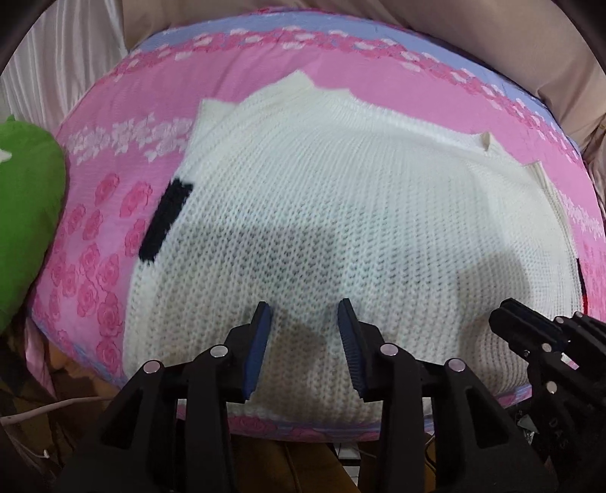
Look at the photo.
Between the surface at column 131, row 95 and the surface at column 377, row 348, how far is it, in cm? 42
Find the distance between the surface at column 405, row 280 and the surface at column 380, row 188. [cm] 6
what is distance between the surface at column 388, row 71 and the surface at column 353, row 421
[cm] 39
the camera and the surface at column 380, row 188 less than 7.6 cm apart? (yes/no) No
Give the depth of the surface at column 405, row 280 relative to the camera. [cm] 12
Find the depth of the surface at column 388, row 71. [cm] 25
